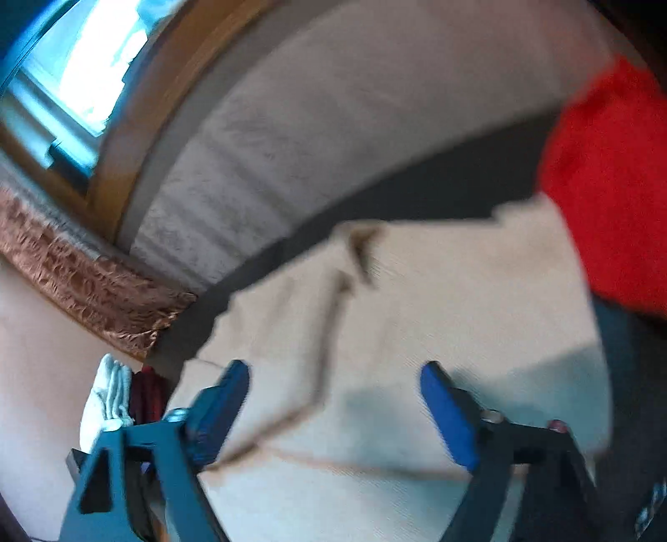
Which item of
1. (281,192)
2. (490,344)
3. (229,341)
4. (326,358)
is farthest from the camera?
(281,192)

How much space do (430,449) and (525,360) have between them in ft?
0.222

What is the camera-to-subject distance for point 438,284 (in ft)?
0.540

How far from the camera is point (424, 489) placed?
3.81 inches

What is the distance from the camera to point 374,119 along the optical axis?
0.313 m

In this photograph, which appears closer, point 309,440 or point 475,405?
point 475,405

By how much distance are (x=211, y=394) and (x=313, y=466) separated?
0.106m

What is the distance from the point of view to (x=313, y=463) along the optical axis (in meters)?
0.145

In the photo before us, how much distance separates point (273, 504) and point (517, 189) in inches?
12.60

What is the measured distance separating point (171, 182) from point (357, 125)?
36.2 cm

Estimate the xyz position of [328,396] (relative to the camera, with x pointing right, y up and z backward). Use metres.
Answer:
(-0.004, -0.075, -0.169)

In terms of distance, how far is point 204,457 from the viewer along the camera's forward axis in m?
0.063

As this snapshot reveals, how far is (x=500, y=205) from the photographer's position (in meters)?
0.173

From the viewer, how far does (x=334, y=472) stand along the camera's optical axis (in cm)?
13.3

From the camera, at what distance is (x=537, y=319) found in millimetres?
107

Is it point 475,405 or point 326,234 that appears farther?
point 326,234

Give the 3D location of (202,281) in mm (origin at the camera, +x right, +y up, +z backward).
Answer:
(-337, 21, -605)
